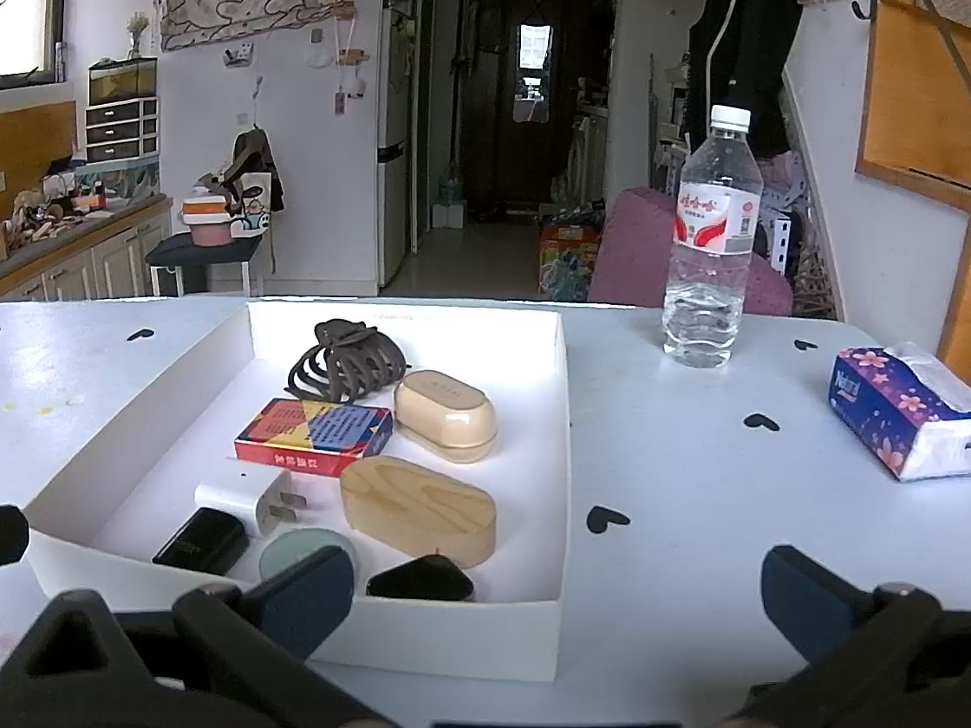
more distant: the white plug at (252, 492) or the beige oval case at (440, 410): The beige oval case
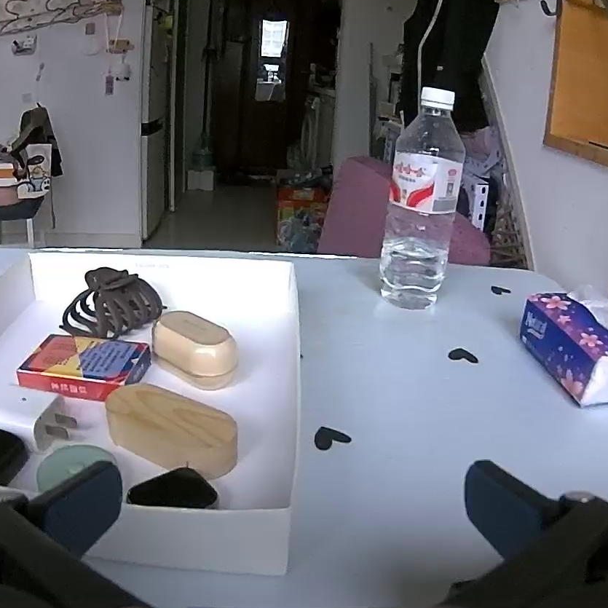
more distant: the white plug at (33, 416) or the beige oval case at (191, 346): The beige oval case
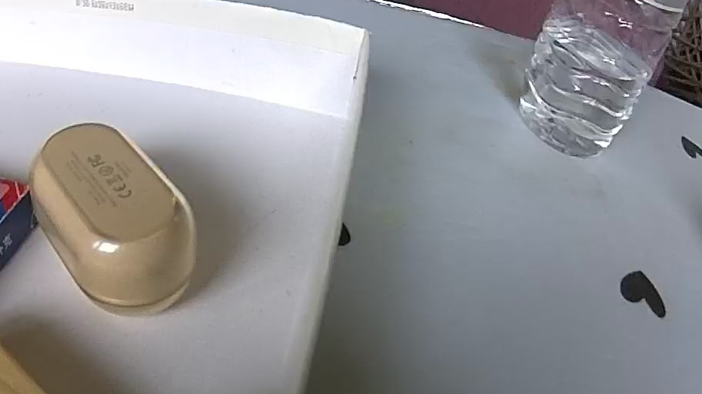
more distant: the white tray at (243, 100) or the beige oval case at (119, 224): The white tray
